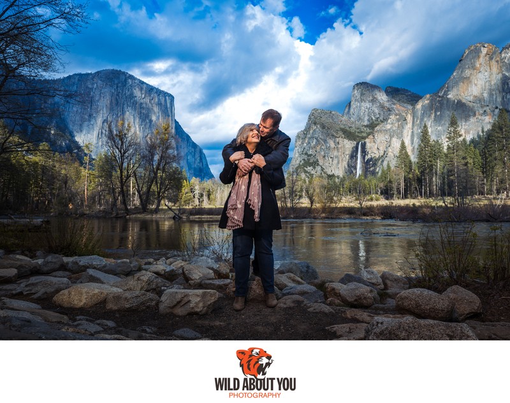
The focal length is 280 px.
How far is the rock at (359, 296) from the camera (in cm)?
274.0
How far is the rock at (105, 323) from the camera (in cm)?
177.6
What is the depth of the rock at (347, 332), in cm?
161.8
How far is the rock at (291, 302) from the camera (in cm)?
219.7
